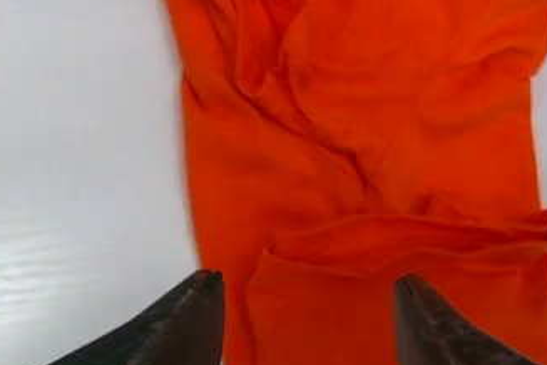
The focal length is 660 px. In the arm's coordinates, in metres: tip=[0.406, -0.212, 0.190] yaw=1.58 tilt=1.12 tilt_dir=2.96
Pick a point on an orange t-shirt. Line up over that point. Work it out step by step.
Orange t-shirt: at (360, 7)
Spot straight below the gripper: (194, 312)
Error right in the picture ≈ 0.079 m
Error up in the picture ≈ 0.158 m
Picture right, in the arm's axes = (cos(yaw), sin(yaw)) = (cos(1.58), sin(1.58)) = (-0.009, 1.000)
Picture up, in the arm's axes = (-sin(yaw), cos(yaw)) = (-1.000, -0.009)
Move = error right × picture right + error up × picture up = 0.079 × (-0.009, 1.000) + 0.158 × (-1.000, -0.009) = (-0.159, 0.078) m
Target = tip + move = (0.406, -0.212) + (-0.159, 0.078) = (0.247, -0.134) m
Distance to move = √((-0.159)² + 0.078²) = 0.177 m
Lined up already (within 0.02 m)? 0.177 ≥ 0.02, so no
